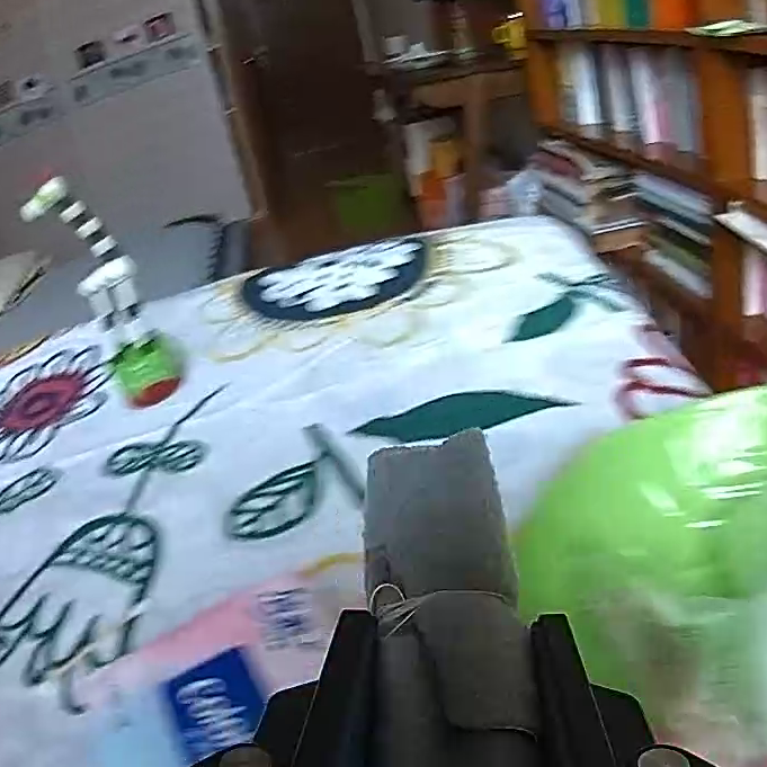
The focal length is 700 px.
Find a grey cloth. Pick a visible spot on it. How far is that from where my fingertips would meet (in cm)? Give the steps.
Where the fingertips would meet: pixel (455, 642), depth ≈ 12.9 cm
Grey cloth: pixel (456, 763), depth ≈ 9.7 cm
Ahead = object depth − fingertip depth = 9.7 − 12.9 = -3.2 cm
Right of the fingertips ≈ 0.0 cm
Down from the fingertips ≈ 1.1 cm
Total distance = √(ahead² + right² + down²) = √((-3.2)² + 0.0² + 1.1²) = 3.4 cm
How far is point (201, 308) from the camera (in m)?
0.527
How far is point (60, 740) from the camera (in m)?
0.233
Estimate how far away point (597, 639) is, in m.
0.197
